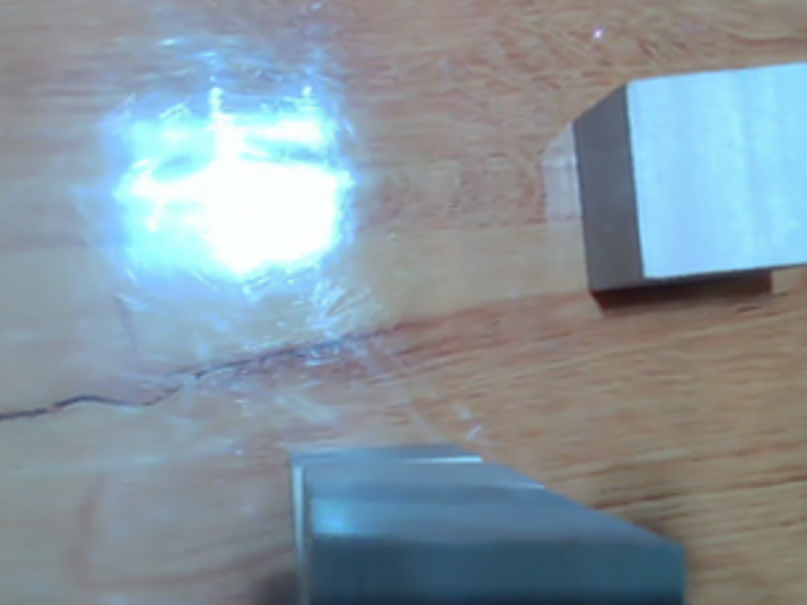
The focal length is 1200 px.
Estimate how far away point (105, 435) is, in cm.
41.9
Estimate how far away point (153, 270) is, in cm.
42.0
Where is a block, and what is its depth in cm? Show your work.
Position in the image: (701, 166)
Endpoints: (690, 76), (715, 274)
Size in the image = sqrt((715 - 690)^2 + (274 - 76)^2) = 200 px
Real size: about 6.0 cm
Distance from the camera = focal length * real size / size in the image = 1200 * 6.0 / 200 = 36.0 cm
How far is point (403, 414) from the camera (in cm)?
42.1
